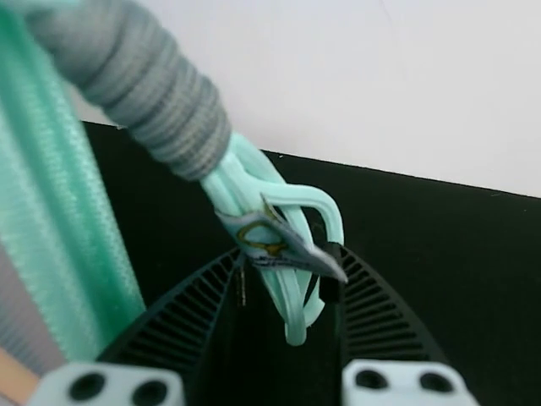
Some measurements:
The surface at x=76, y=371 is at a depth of 2.9 in.
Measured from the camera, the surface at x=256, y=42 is 11.2 in away.
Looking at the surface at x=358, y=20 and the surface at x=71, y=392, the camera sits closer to the surface at x=71, y=392.
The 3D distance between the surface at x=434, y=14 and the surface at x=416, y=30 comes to 0.5 in.
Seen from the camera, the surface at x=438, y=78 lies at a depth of 10.4 in.
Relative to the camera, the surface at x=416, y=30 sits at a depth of 9.9 in.
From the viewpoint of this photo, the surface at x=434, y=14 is 9.6 in away.
